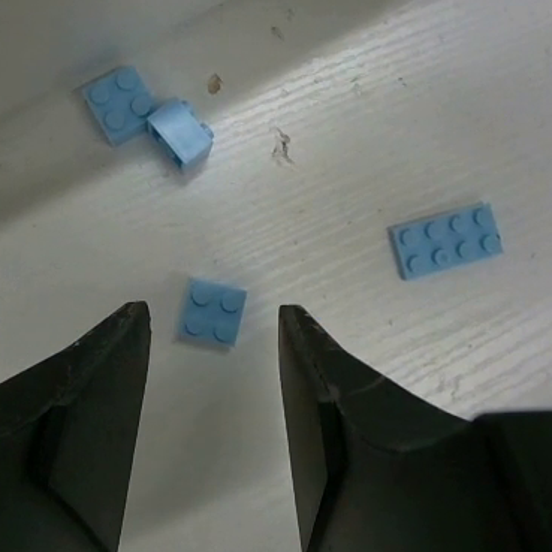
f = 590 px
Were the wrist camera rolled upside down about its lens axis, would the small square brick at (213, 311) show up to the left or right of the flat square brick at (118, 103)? left
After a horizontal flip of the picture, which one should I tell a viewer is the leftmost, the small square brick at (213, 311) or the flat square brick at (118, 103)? the small square brick
